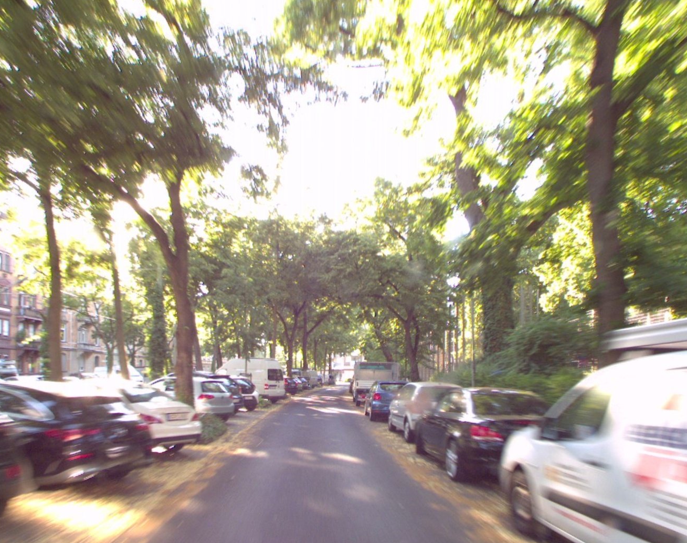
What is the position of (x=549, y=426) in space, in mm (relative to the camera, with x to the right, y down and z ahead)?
(1869, 1401, 4689)

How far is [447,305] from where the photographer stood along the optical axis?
106 feet

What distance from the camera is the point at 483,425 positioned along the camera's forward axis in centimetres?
704

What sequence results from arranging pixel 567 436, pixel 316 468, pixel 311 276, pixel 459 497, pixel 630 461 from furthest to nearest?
pixel 311 276, pixel 316 468, pixel 459 497, pixel 567 436, pixel 630 461

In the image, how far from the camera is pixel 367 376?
2729 cm

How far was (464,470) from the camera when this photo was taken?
24.2ft

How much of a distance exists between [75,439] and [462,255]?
10491mm

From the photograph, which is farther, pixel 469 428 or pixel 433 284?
pixel 433 284

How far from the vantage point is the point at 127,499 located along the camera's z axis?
231 inches

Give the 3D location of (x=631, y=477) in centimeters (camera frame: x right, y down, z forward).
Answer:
(191, 136, 341)

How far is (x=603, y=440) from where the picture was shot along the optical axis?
3.82 metres

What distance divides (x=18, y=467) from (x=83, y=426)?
1.19m

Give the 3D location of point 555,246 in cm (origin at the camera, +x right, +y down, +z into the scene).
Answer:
(531, -55, 1400)

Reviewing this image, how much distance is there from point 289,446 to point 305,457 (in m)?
1.46

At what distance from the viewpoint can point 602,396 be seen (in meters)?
4.04

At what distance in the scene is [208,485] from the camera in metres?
6.81

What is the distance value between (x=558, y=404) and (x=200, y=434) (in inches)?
274

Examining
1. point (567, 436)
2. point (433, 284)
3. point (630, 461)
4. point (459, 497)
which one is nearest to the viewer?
point (630, 461)

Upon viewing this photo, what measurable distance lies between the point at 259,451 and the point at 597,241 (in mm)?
8350

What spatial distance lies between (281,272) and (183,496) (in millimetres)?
28649

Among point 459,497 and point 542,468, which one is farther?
point 459,497

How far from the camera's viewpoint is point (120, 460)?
610 cm

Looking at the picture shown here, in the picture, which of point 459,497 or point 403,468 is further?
point 403,468
